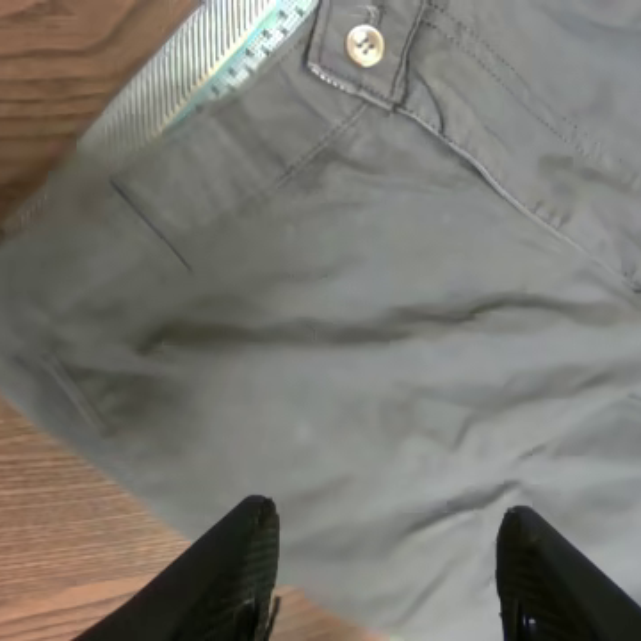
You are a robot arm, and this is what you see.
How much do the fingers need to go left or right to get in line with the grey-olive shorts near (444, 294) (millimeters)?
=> Maybe 26 millimeters right.
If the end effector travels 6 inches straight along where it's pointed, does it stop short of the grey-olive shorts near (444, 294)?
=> Yes
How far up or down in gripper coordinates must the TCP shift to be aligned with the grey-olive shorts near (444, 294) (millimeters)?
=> The gripper should go 42 millimeters down.
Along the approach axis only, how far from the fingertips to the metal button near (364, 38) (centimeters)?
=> 19.0 centimeters more.
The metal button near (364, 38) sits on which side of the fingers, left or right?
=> left
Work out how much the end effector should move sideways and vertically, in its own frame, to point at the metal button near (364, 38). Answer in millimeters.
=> The gripper should go 11 millimeters left and 73 millimeters up.
